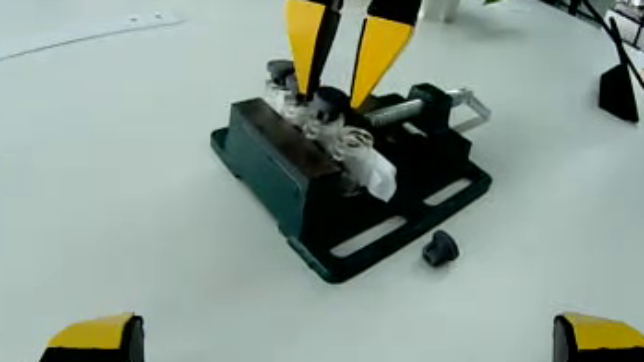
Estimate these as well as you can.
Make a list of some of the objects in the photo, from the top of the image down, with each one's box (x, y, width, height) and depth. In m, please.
- small black knob: [268, 59, 27, 28], 0.224 m
- black triangular object: [598, 65, 40, 59], 0.504 m
- small black knob: [310, 87, 39, 37], 0.205 m
- small black knob: [423, 231, 36, 37], 0.199 m

